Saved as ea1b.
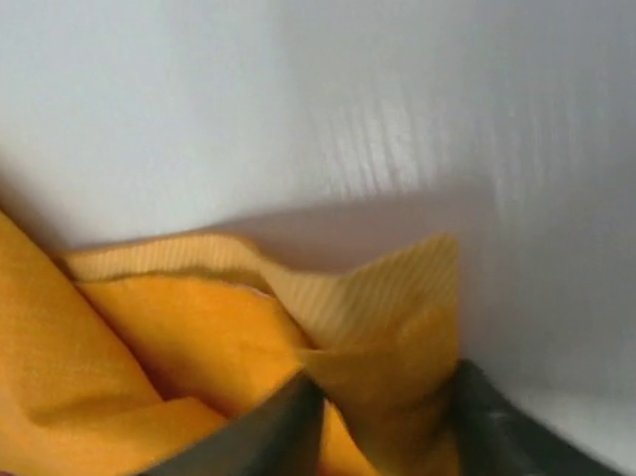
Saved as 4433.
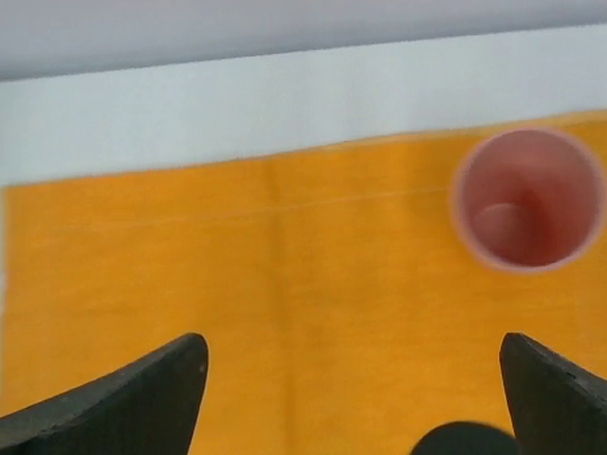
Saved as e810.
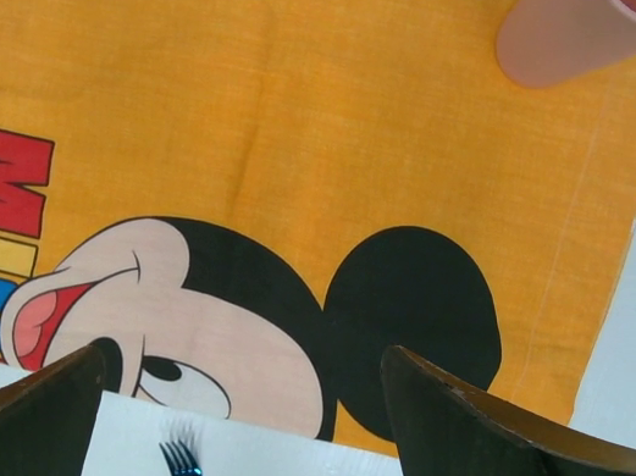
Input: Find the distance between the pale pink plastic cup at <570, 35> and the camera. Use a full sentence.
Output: The pale pink plastic cup at <570, 35> sits 267 millimetres from the camera.
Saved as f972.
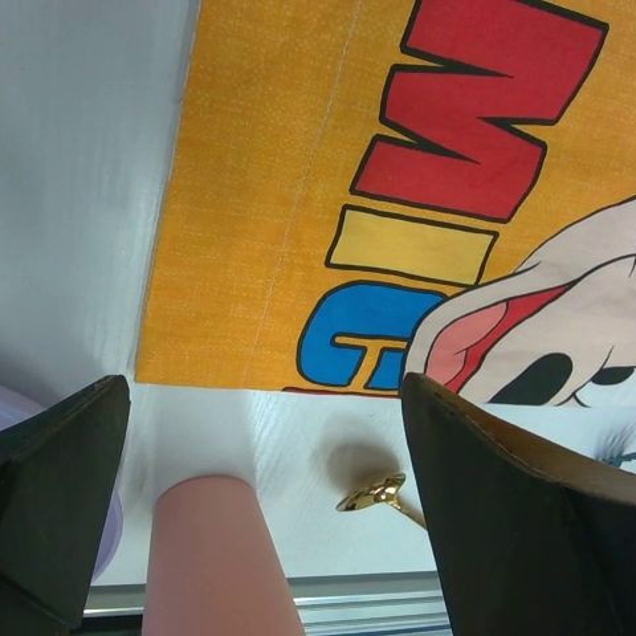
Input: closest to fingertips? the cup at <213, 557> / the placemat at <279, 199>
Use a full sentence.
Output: Comparing distances from the fingertips to the cup at <213, 557> and to the placemat at <279, 199>, the shorter one belongs to the placemat.
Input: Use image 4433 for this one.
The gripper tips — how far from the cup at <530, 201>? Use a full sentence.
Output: The cup at <530, 201> lies roughly 302 millimetres from the fingertips.
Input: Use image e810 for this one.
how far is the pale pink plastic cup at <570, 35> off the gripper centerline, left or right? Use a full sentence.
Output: The arm's lateral step to align the jaws with the pale pink plastic cup at <570, 35> is 184 millimetres right.
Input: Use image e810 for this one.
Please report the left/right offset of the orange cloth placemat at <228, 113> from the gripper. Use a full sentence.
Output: Measured left/right from the fingertips, the orange cloth placemat at <228, 113> sits 13 millimetres left.
